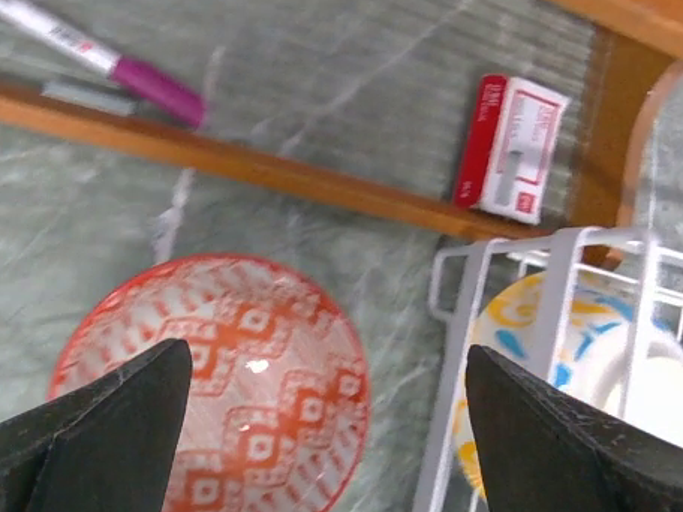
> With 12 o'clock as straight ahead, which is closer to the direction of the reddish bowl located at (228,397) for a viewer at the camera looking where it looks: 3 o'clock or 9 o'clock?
9 o'clock
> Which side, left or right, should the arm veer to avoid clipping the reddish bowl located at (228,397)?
right
